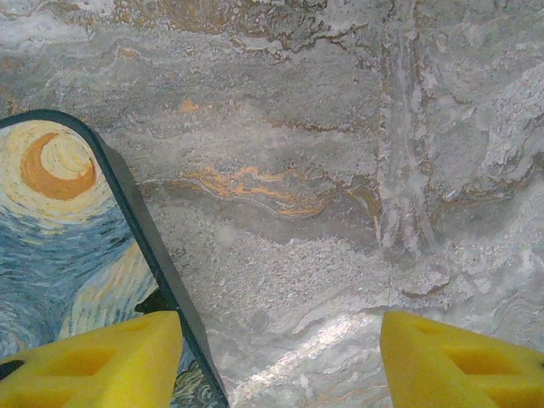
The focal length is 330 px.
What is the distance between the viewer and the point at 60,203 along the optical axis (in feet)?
0.33

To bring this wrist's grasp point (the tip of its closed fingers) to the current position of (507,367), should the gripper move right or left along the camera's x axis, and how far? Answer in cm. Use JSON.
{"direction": "right", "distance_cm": 4.4}

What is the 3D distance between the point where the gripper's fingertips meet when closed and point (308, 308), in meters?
0.12

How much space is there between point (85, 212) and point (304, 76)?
14.6 centimetres

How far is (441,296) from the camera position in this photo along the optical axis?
0.24 metres

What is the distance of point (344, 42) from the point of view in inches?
8.08

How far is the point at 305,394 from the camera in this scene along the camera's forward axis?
0.21 meters

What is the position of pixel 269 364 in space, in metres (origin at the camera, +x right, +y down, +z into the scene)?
(-0.004, 0.097, 0.202)

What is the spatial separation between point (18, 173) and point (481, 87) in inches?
10.84

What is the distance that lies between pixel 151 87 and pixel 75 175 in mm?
91

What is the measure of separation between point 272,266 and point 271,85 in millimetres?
106

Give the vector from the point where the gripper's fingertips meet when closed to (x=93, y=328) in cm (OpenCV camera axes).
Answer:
(-5.9, 0.4, 1.0)

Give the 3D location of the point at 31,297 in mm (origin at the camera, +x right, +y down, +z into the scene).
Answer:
(-73, 28, 98)

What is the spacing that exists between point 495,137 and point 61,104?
28.1 centimetres

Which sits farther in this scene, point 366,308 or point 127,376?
point 366,308

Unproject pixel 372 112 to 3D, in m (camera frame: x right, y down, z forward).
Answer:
(0.062, -0.059, 0.213)

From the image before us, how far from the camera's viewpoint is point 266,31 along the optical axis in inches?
7.51

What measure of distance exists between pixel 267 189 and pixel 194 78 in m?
0.07

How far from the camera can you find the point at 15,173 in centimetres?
9.5

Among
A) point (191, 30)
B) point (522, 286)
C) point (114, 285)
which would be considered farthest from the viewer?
point (522, 286)

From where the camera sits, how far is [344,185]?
0.21 meters

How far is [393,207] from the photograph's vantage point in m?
0.22

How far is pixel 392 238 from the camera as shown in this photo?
0.22 metres

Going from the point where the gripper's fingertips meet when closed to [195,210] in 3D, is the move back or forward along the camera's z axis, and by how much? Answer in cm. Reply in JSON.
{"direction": "forward", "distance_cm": 9.1}

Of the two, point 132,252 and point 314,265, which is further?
point 314,265

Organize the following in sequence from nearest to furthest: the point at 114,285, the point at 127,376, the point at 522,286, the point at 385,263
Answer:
the point at 127,376 < the point at 114,285 < the point at 385,263 < the point at 522,286

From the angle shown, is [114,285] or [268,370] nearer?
[114,285]
